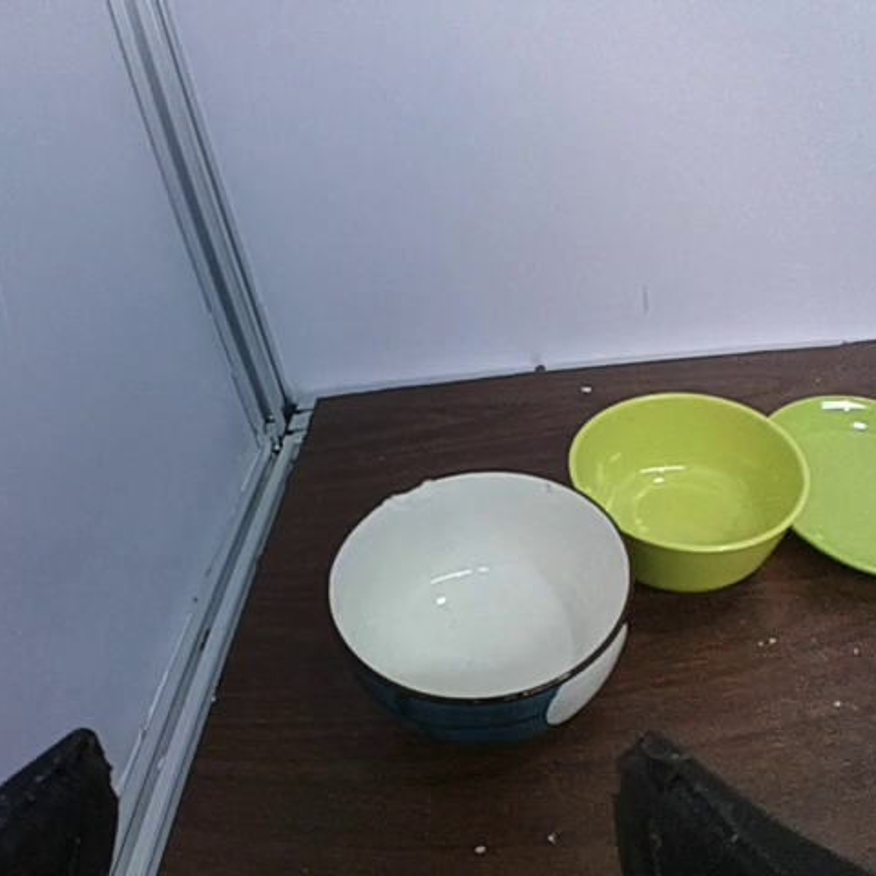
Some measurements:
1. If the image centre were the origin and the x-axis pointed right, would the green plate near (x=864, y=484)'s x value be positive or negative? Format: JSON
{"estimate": "positive"}
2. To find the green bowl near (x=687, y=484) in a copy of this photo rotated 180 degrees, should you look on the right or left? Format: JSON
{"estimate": "left"}
